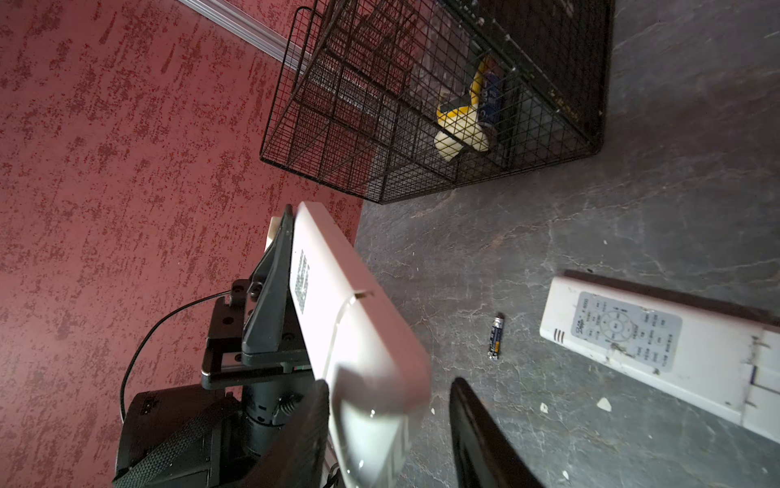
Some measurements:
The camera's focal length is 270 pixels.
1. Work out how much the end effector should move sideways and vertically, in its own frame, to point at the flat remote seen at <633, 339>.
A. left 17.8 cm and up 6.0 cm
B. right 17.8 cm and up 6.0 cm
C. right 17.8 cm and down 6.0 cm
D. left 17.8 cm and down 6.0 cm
C.
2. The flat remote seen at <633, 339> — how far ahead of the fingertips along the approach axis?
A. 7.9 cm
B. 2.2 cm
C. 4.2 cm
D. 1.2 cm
A.
